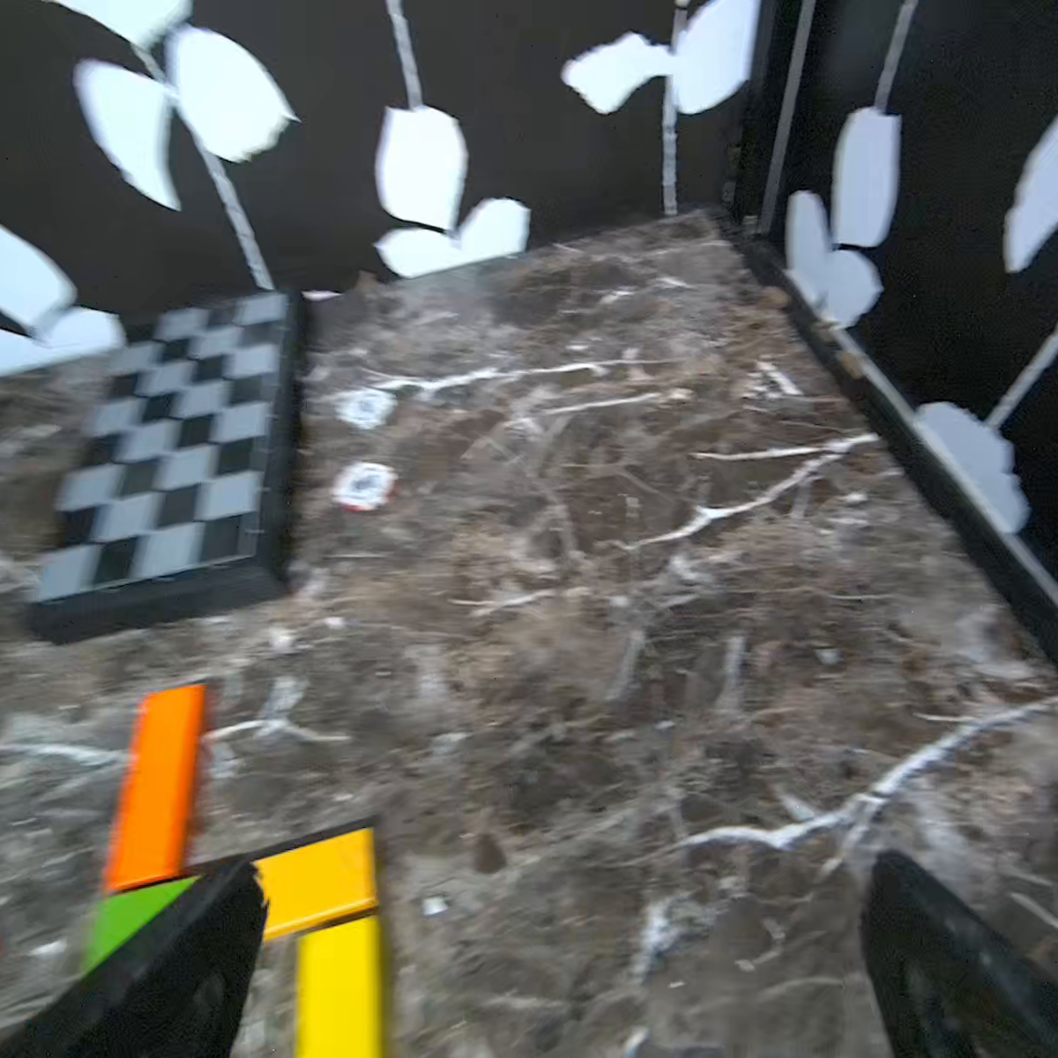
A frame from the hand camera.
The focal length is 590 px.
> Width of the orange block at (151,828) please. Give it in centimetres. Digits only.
3.2
